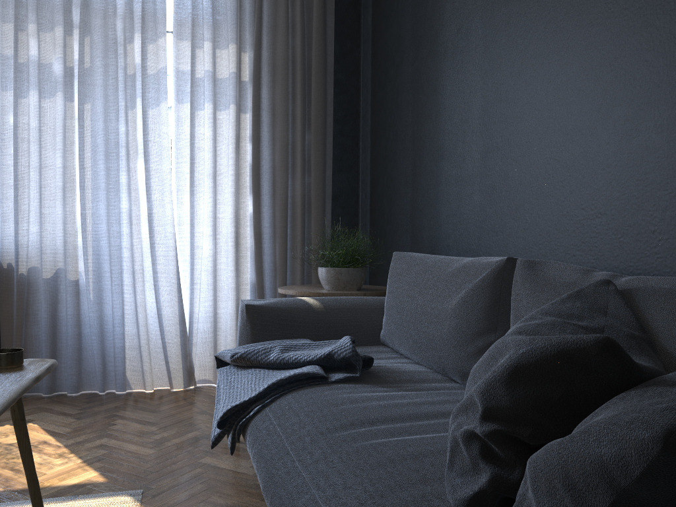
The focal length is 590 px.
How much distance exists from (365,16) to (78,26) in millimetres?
1698

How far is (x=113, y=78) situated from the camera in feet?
10.4

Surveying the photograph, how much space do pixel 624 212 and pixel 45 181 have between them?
2810 millimetres

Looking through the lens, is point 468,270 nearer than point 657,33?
No

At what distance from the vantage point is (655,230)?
146 cm

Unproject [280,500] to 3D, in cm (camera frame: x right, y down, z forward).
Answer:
(-11, 46, 115)

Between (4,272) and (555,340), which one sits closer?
(555,340)

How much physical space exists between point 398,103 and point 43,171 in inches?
76.0

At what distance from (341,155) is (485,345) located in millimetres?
2375

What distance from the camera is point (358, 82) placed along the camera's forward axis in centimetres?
379

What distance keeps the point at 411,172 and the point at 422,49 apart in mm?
598

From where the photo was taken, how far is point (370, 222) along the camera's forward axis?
11.9ft

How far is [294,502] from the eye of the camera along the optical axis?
1.10 metres

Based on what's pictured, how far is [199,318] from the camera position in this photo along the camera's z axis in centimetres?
339

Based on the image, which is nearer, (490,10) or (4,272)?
(490,10)

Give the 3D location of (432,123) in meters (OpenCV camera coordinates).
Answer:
(0.44, -0.66, 2.75)

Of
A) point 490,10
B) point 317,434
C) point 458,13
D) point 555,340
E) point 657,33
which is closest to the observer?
point 555,340

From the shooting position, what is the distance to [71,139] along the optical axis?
3139mm

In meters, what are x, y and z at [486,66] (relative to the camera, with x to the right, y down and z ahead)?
(0.57, -0.76, 2.26)

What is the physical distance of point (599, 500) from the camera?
56 centimetres

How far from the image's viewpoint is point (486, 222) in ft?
7.41

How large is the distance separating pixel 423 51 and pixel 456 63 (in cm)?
39

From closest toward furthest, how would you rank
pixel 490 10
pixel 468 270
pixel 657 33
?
1. pixel 657 33
2. pixel 468 270
3. pixel 490 10
